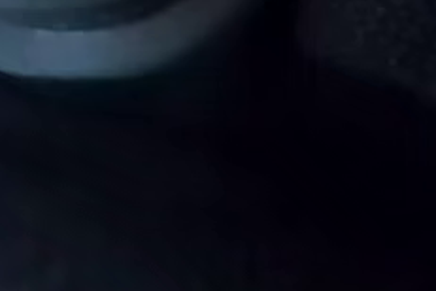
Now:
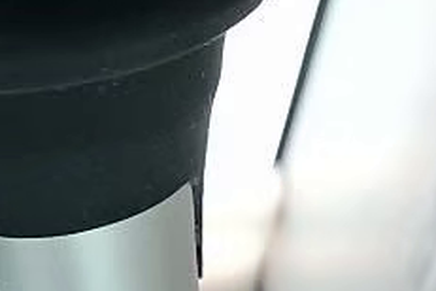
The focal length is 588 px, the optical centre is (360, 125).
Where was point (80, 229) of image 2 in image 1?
moved
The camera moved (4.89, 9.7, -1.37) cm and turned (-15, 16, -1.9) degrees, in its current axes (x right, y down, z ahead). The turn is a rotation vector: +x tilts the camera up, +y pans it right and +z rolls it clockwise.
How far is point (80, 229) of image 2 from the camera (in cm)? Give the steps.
Same point in image 1: it moved, so can't triangulate
Depth by eye: about 6.5 cm
